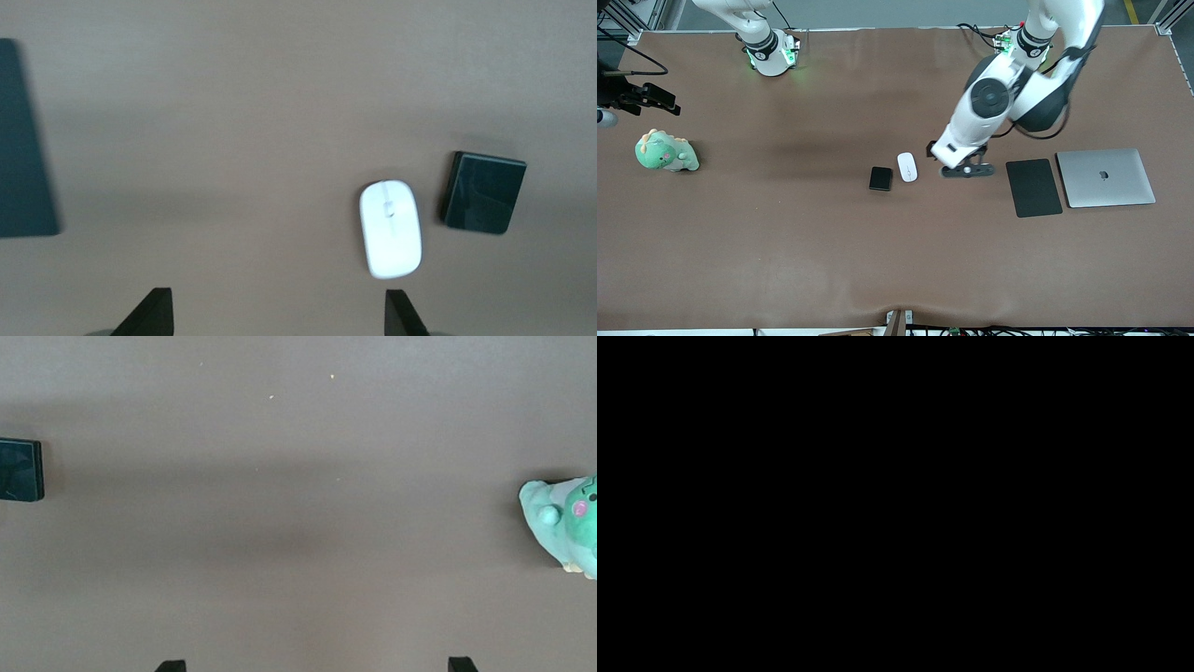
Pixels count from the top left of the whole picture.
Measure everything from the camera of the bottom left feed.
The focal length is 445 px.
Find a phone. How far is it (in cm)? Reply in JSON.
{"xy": [12, 469], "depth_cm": 59.6}
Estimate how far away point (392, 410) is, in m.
0.57
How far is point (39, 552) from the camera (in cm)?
64.3
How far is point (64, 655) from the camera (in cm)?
68.5
